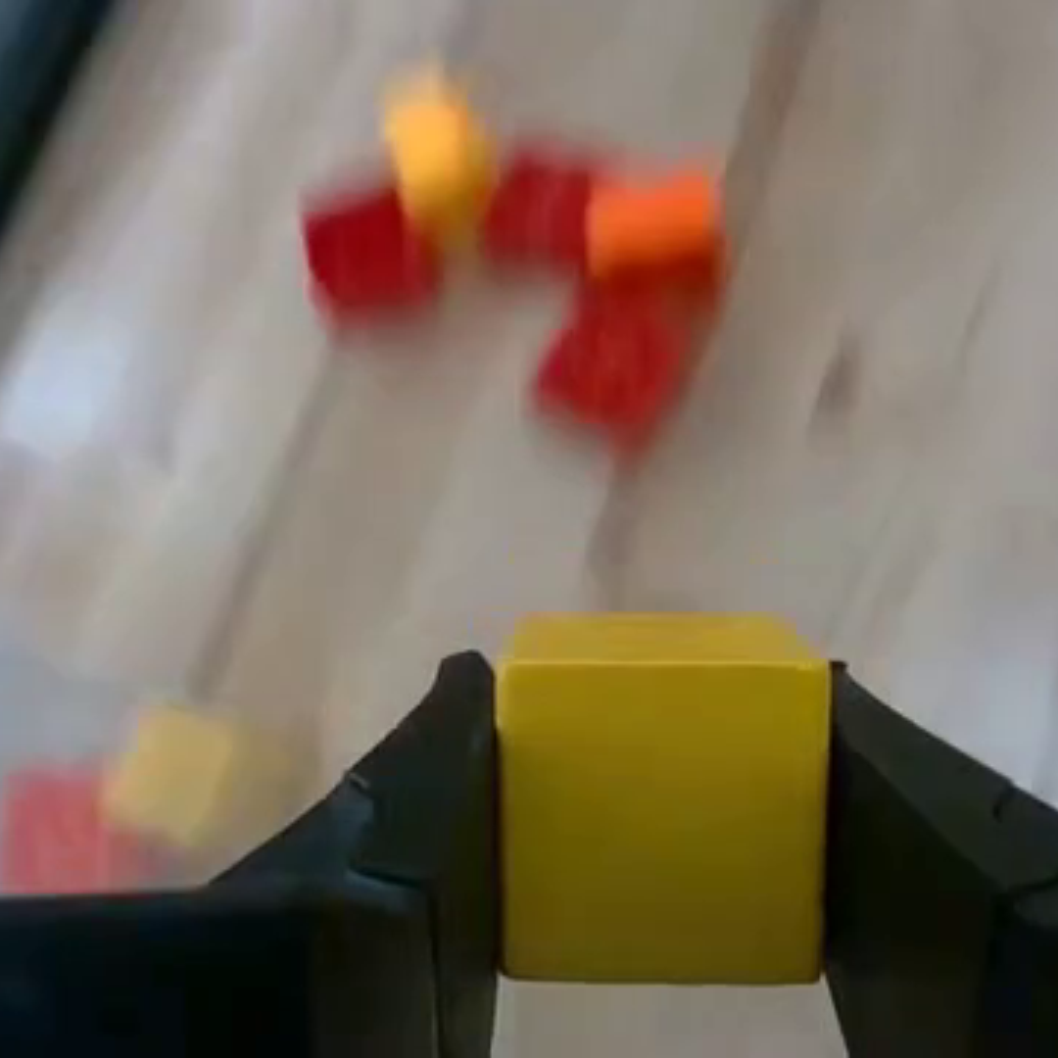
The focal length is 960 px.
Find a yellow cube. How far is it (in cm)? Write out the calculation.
Pixel: (439, 151)
Endpoints: (396, 166), (490, 143)
Size in the image = √((490 − 396)² + (166 − 143)²) = 97 px
Physical size ≈ 2.6 cm
Distance = focal length × physical size ÷ size in the image = 960 × 2.6 ÷ 97 = 25.7 cm
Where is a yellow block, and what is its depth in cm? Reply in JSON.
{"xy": [662, 709], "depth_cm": 8.4}
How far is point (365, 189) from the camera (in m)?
0.265
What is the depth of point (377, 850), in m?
0.064
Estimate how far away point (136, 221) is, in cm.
31.2
